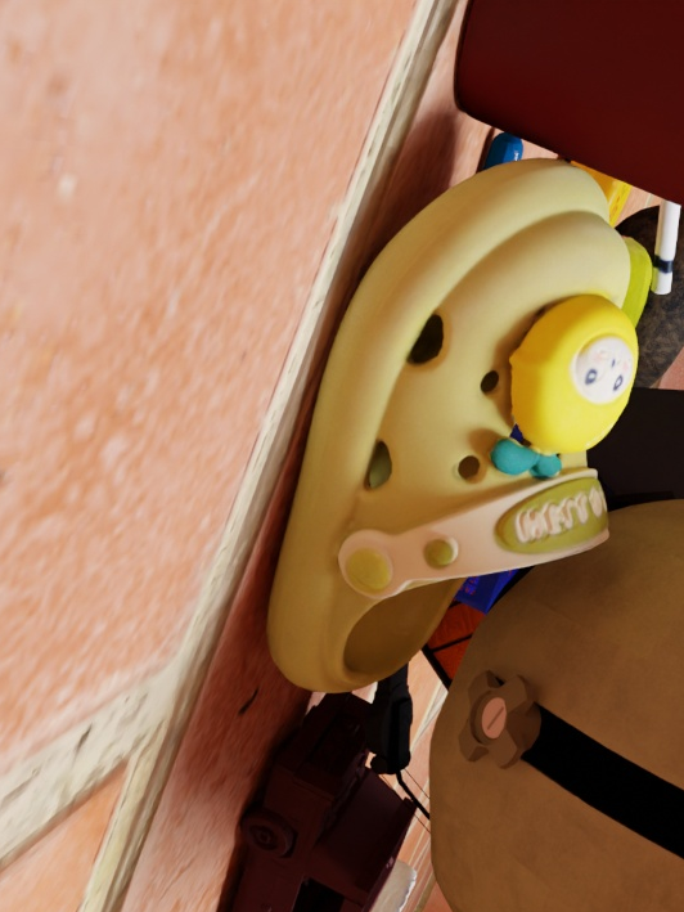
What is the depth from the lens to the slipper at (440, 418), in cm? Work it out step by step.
Edges: (521, 159), (397, 671)
True size parallel to the image plane ≈ 15.9 cm
Size in the image = √((521 − 397)² + (671 − 159)²) = 527 px
Focal length ≈ 1180 px
Distance = focal length × true size ÷ size in the image = 1180 × 15.9 ÷ 527 = 35.6 cm
